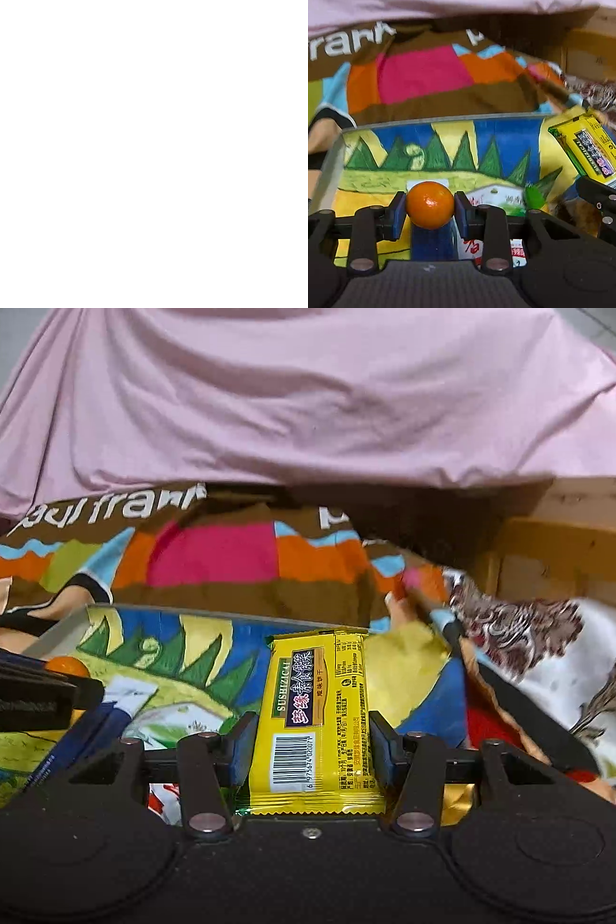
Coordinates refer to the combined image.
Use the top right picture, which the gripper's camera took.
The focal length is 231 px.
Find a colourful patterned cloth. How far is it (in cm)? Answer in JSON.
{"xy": [422, 75], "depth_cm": 34.7}
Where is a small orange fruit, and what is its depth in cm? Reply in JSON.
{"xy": [429, 204], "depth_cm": 12.6}
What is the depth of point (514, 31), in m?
0.659
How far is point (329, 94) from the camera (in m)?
0.313
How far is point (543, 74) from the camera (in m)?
0.399
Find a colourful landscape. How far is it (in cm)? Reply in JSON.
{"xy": [460, 156], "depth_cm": 28.1}
